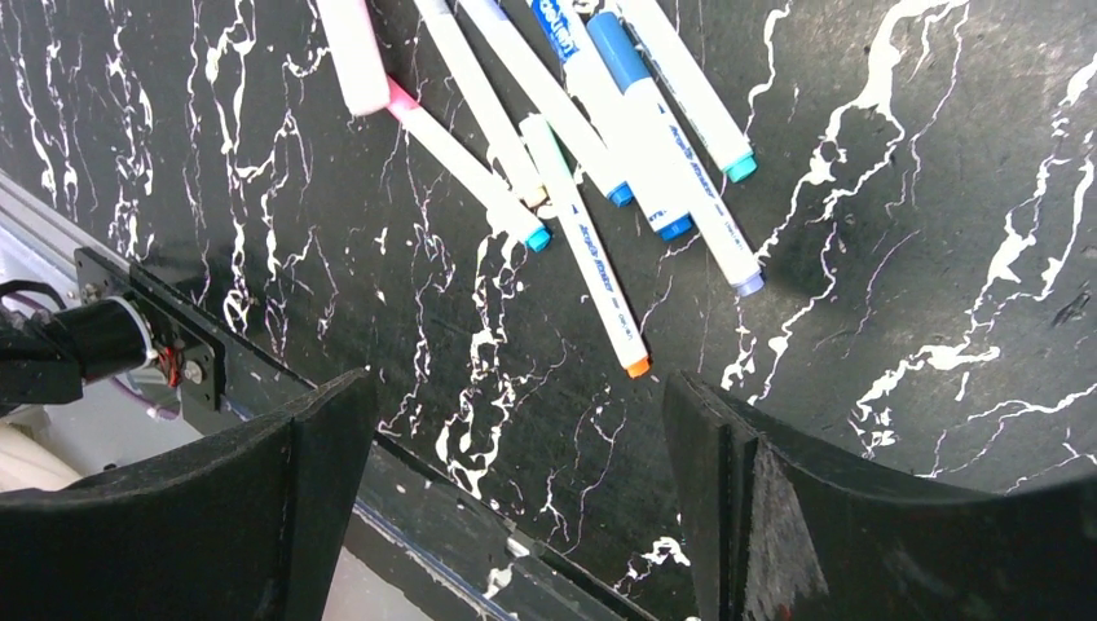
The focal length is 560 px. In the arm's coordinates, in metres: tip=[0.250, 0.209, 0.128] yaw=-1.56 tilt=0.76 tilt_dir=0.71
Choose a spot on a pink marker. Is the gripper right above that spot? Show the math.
Pink marker: at (509, 214)
Where the gripper would land: (662, 285)
Offset right in the image ~ -0.074 m
Offset up in the image ~ 0.026 m
Image right, in the arm's axes = (cos(yaw), sin(yaw)) = (cos(-1.56), sin(-1.56)) = (0.011, -1.000)
Image up, in the arm's axes = (-sin(yaw), cos(yaw)) = (1.000, 0.011)
Move = offset right * image right + offset up * image up = -0.074 * (0.011, -1.000) + 0.026 * (1.000, 0.011) = (0.025, 0.074) m
Target = tip + move = (0.250, 0.209) + (0.025, 0.074) = (0.275, 0.283) m
Length of the move = sqrt(0.025**2 + 0.074**2) = 0.078 m
Lined up (within 0.02 m)? 0.078 >= 0.02, so no
